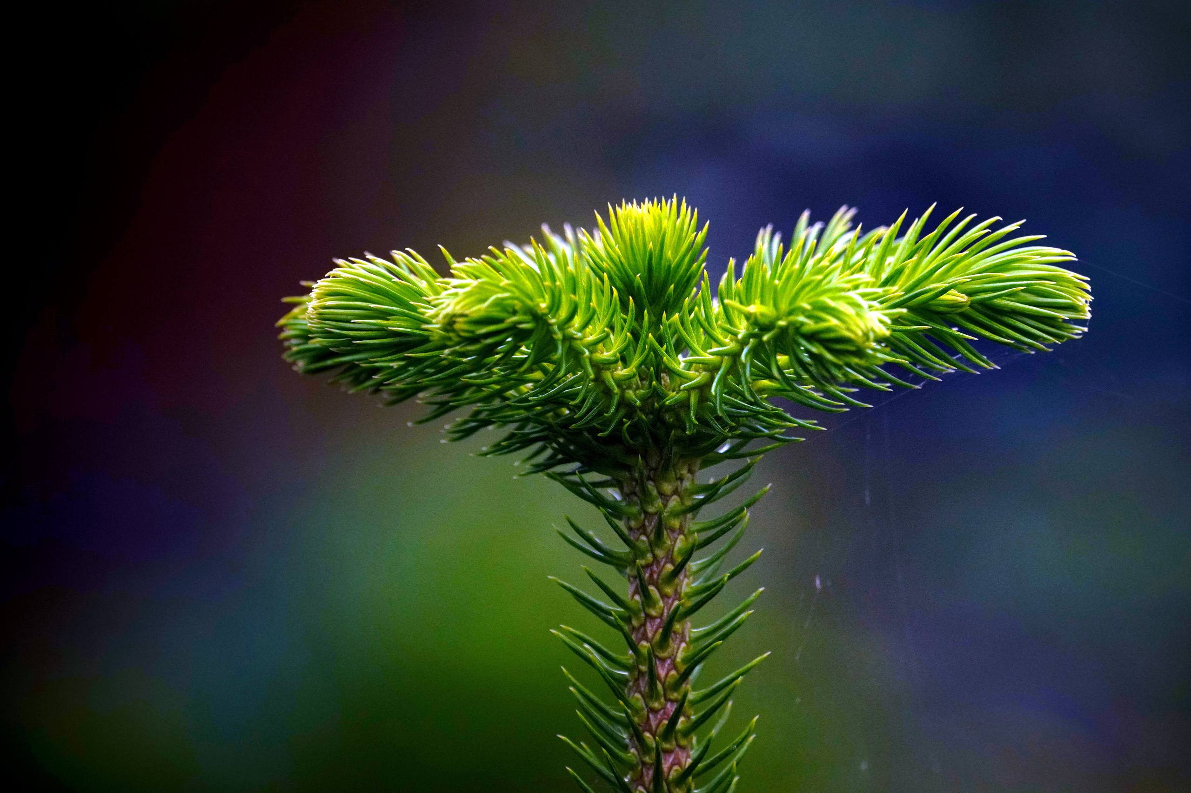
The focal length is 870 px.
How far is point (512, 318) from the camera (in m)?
0.109
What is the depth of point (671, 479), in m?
0.139
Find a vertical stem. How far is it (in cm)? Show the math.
Pixel: (659, 619)
Endpoints: (659, 789), (661, 455)
Size in the image = √((661 − 659)² + (789 − 455)²) = 334 px
Actual size ≈ 5.2 cm
Depth = focal length × actual size ÷ size in the image = 870 × 5.2 ÷ 334 = 13.5 cm
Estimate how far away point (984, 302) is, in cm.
12.4
